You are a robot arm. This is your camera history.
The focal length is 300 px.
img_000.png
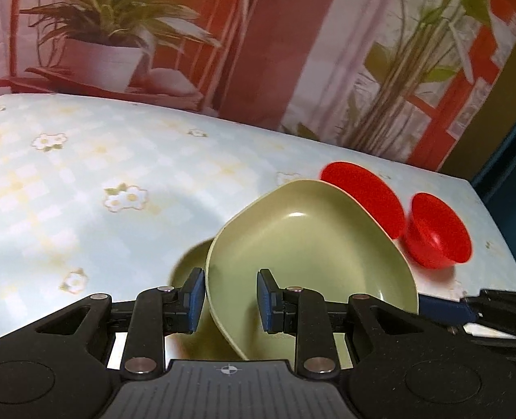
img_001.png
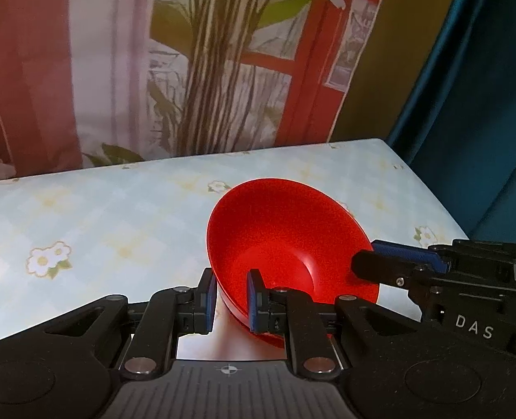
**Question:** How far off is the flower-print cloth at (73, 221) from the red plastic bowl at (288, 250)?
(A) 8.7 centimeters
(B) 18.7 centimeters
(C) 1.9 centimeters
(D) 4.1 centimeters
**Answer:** B

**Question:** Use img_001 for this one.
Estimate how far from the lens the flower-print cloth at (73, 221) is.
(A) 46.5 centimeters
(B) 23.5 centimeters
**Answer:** B

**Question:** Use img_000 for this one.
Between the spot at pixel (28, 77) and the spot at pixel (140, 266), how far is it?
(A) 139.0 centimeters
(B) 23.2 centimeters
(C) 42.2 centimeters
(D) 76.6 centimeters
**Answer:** C

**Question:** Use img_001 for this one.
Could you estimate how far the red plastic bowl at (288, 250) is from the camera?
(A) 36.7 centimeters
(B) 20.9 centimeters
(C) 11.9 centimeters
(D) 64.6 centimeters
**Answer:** B

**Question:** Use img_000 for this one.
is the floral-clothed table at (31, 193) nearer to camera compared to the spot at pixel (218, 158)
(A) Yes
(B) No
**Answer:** A

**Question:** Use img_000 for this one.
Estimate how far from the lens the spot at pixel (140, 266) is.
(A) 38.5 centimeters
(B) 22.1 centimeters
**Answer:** B

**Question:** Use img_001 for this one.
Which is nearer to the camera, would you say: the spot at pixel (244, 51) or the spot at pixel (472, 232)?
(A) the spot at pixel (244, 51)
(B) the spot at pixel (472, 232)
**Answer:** A

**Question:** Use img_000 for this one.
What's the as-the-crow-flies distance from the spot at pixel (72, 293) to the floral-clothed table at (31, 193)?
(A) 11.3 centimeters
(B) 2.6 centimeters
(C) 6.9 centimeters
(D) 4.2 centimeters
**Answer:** A

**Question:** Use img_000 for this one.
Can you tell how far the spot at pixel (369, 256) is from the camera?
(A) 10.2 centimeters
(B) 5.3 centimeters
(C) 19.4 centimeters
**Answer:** C

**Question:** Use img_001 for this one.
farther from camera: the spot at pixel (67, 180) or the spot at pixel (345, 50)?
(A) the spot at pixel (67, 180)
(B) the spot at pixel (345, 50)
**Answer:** B

